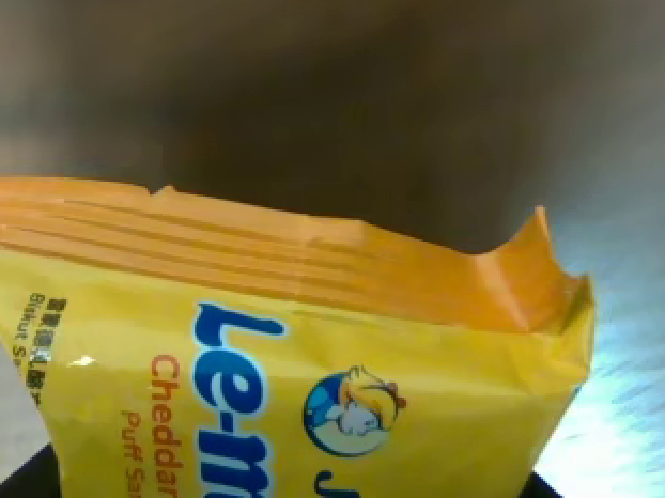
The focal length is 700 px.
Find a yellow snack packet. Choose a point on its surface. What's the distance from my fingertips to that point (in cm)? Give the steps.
Where the fingertips would meet: pixel (268, 445), depth ≈ 9.5 cm
Yellow snack packet: pixel (300, 372), depth ≈ 5.8 cm
Forward = object depth - fingertip depth = 5.8 - 9.5 = -3.7 cm
Right of the fingertips ≈ 0.3 cm
Down from the fingertips ≈ -1.9 cm
Straight-line distance = √(forward² + right² + down²) = √((-3.7)² + 0.3² + (-1.9)²) = 4.2 cm
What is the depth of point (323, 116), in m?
0.088
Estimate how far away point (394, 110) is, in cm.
8.7
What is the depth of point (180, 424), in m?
0.061
